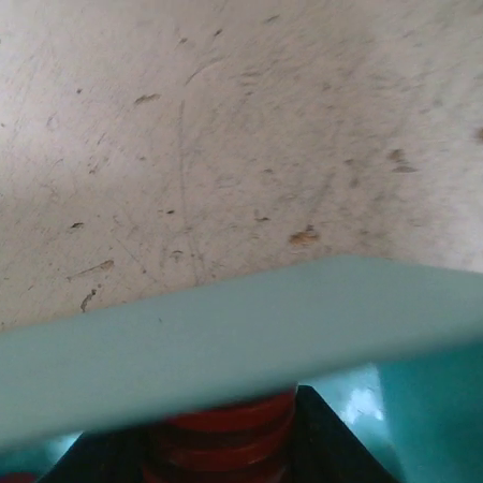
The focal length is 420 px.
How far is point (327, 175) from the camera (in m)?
0.112
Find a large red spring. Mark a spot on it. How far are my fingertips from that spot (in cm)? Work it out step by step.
Where the fingertips would meet: at (221, 409), depth ≈ 9.5 cm
Large red spring: at (219, 460), depth ≈ 7.5 cm
Forward = object depth - fingertip depth = 7.5 - 9.5 = -2.0 cm
Right of the fingertips ≈ 0.0 cm
Down from the fingertips ≈ 0.2 cm
Straight-line distance = √(forward² + right² + down²) = √((-2.0)² + 0.0² + 0.2²) = 2.0 cm
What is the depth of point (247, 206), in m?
0.113
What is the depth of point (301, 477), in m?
0.079
